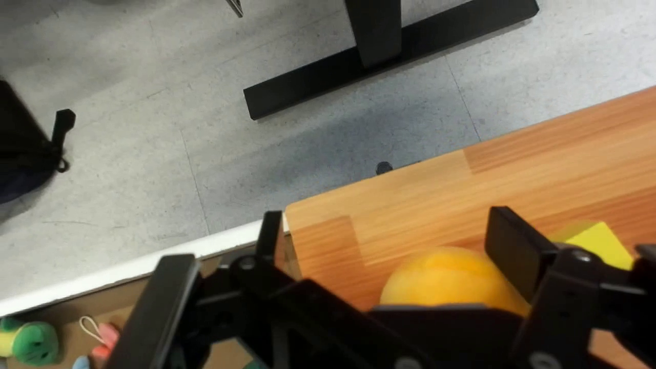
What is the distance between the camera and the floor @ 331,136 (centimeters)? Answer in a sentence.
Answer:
It's roughly 80.0 cm from the lens.
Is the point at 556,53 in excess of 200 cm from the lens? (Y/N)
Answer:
N.
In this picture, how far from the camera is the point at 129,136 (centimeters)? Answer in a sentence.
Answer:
The point at 129,136 sits about 90.0 cm away.
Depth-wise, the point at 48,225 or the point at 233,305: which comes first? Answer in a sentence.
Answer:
The point at 233,305 is closest.
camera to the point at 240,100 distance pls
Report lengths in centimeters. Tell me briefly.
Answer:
Roughly 84.9 cm from the viewpoint.
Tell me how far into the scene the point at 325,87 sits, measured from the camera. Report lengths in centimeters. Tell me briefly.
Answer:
Maybe 78.2 cm.
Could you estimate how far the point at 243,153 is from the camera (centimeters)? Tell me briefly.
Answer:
Close to 83.8 cm.
